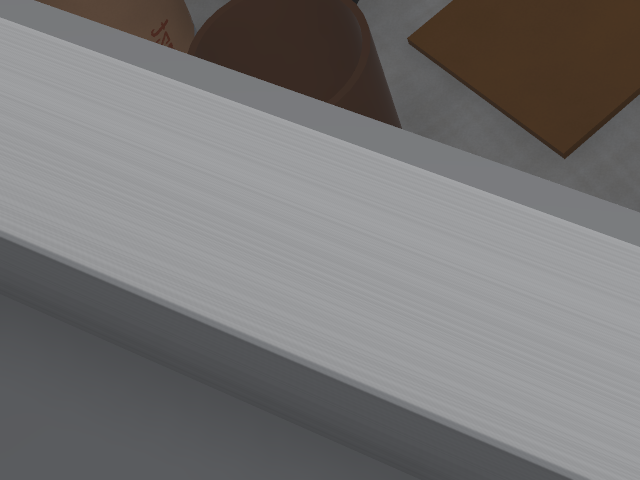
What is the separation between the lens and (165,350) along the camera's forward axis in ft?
2.599

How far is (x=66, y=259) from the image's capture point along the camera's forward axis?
770 millimetres

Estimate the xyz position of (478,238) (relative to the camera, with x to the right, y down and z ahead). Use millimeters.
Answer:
(44, 0, 573)

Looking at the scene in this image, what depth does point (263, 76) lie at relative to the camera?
2.643ft

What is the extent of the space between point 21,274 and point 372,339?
0.195 meters

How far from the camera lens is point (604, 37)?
0.850m

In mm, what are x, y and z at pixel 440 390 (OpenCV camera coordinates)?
(39, 49, 676)

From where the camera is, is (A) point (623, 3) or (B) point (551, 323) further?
(A) point (623, 3)

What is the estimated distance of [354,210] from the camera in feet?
1.974

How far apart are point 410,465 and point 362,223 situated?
167 mm

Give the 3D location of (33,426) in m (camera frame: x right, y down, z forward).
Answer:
(-0.112, 0.073, 0.806)

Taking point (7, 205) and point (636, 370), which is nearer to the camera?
point (636, 370)

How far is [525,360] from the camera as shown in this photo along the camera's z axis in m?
0.621

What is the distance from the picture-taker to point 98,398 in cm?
80.7

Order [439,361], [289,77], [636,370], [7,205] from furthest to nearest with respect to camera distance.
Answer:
[289,77], [7,205], [439,361], [636,370]

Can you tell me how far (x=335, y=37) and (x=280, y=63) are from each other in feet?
0.093

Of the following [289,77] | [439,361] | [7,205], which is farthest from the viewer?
[289,77]

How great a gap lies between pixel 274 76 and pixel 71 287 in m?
0.114

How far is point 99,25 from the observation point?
61.7cm

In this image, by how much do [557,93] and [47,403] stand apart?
0.784 ft

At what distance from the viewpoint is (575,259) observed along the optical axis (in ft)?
1.811

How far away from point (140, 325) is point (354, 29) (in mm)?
138
